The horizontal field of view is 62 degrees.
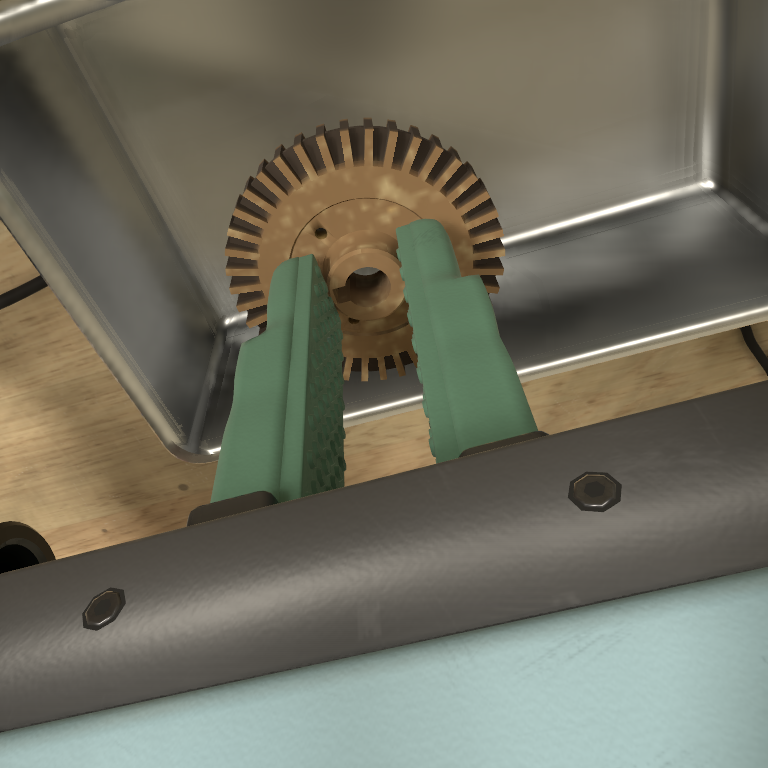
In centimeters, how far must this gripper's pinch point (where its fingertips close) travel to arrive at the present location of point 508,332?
9.8

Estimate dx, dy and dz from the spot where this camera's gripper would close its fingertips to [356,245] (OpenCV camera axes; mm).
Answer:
(-2, -6, -7)

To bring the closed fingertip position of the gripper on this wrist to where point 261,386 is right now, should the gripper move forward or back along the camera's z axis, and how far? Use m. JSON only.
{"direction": "back", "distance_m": 0.040}

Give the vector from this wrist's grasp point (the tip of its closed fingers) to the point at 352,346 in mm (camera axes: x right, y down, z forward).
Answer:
(-4, 16, 16)

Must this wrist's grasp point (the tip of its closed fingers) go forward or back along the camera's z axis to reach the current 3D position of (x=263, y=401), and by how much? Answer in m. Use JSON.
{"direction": "back", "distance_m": 0.044}

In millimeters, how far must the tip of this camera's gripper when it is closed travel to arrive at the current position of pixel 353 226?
12

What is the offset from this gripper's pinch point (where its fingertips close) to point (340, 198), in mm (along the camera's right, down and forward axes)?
(-6, -16, -9)

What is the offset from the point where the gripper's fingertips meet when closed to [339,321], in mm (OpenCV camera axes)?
(-6, 11, 1)

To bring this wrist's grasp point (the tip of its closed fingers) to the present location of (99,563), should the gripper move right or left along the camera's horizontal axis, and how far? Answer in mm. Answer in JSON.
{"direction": "left", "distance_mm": 27}

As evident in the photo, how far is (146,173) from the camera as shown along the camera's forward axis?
252 mm

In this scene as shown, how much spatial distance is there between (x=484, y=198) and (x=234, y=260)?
6.0cm

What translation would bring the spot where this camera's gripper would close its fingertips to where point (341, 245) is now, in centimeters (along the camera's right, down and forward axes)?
(-0.6, -0.7, -0.3)

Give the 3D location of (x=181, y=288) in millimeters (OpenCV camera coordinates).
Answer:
(-84, -39, 265)

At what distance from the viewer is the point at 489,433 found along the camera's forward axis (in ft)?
0.28

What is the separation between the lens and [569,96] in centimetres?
24.3

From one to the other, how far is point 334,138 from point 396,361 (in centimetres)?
5.9

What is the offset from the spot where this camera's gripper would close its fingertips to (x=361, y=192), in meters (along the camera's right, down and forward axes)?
(-0.001, -0.017, -0.010)

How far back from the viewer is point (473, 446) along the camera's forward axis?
85 millimetres

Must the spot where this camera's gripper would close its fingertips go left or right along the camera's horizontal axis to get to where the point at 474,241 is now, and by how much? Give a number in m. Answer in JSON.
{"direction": "right", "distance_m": 0.025}

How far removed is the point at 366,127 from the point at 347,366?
0.201 feet
